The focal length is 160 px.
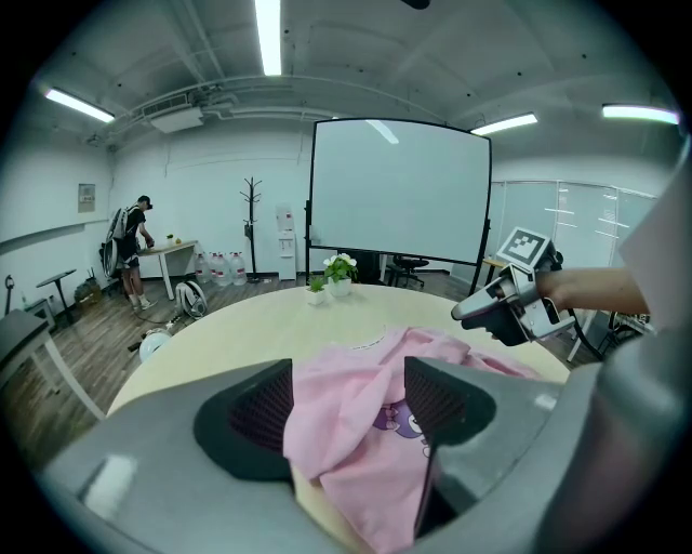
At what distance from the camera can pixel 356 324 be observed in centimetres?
42.2

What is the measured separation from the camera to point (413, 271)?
10.717 feet

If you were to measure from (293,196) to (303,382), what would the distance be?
9.535 ft

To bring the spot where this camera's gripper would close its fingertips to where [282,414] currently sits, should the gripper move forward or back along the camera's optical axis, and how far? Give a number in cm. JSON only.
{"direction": "back", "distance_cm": 3.9}

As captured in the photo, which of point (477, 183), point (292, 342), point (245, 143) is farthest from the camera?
point (245, 143)

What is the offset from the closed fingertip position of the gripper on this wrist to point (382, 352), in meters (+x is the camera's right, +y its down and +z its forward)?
(0.062, 0.096, 0.206)

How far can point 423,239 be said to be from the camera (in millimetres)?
995

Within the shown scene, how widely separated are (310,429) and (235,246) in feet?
10.22

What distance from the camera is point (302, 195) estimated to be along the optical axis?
2.55 meters

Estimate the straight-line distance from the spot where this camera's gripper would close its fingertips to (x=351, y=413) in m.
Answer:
0.13

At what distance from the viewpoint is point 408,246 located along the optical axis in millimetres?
1026

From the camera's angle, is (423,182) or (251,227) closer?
(423,182)

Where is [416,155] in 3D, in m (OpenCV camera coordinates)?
(0.426, -0.773, 0.824)

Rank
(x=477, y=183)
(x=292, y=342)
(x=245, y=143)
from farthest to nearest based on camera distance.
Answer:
1. (x=245, y=143)
2. (x=477, y=183)
3. (x=292, y=342)

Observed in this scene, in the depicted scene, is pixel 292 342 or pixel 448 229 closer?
pixel 292 342

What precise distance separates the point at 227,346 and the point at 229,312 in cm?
16.7

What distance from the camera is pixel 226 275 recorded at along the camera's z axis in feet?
7.83

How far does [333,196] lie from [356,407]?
3.592 ft

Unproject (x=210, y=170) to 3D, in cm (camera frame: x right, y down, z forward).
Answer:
(-238.7, -190.1, 200.8)

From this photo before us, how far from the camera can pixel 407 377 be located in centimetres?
9.1

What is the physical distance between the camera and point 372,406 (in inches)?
6.95

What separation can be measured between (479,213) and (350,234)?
879 millimetres

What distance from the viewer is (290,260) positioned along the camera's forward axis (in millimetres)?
2717

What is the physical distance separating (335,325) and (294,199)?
2.73 meters

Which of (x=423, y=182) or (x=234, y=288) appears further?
(x=234, y=288)

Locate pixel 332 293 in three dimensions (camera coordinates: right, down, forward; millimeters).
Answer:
(-56, 50, 582)

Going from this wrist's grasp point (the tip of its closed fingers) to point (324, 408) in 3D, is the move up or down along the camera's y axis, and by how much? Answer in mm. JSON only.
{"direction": "down", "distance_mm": 118}
